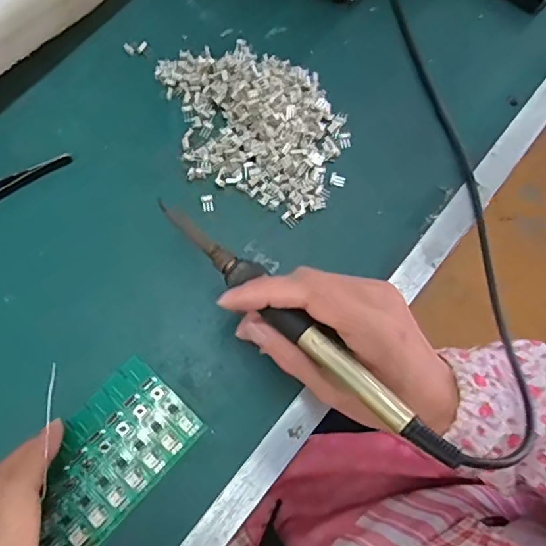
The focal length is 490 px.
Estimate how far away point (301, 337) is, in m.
0.25
